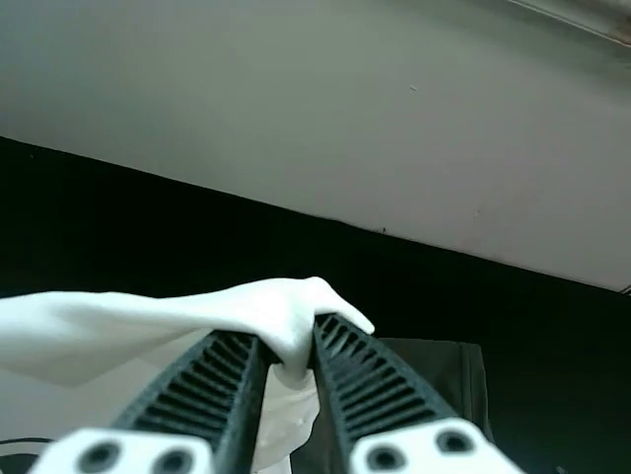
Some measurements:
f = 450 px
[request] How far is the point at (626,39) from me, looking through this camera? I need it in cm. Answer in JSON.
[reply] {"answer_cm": 28.5}
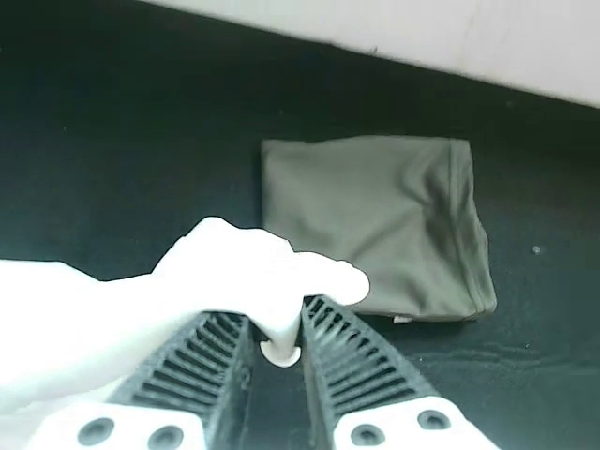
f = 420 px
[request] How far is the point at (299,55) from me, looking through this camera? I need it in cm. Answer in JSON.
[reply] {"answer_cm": 41.8}
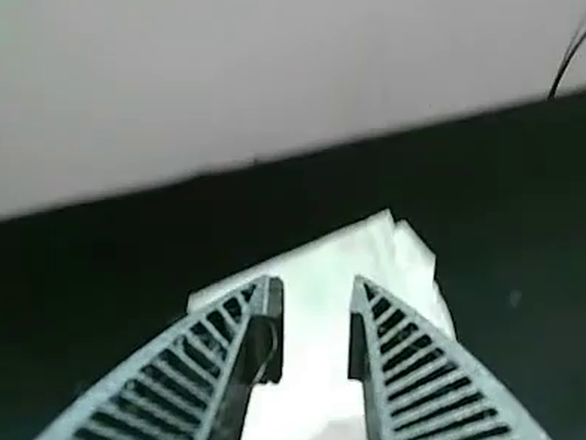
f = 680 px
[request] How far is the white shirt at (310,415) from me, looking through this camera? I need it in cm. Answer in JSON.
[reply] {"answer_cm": 42.6}
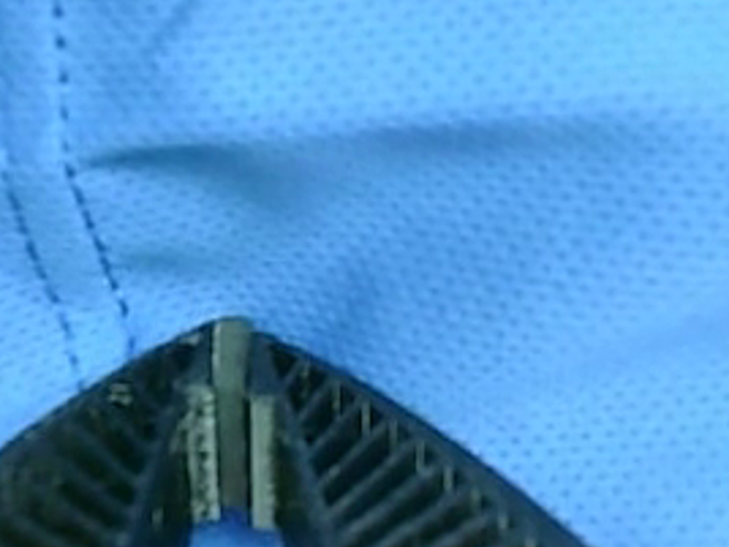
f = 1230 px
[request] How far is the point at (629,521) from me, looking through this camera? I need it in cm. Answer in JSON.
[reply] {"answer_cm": 12.8}
